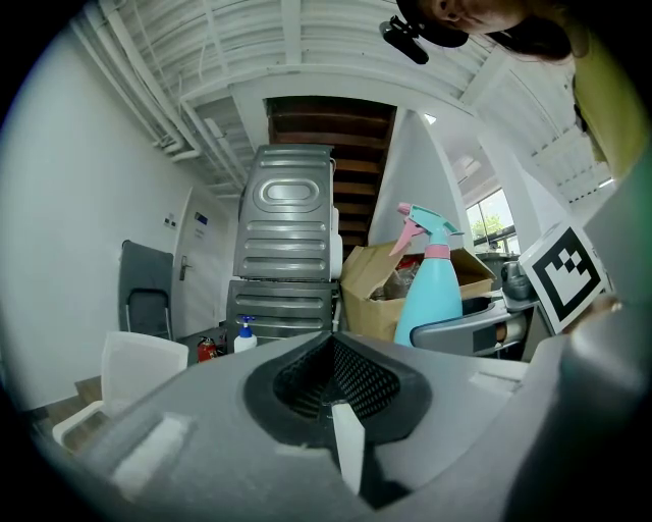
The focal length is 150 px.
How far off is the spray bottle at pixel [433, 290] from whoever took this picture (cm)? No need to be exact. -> 15 centimetres
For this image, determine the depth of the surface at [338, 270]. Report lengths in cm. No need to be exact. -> 77 centimetres
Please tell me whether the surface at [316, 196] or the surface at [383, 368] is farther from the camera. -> the surface at [316, 196]
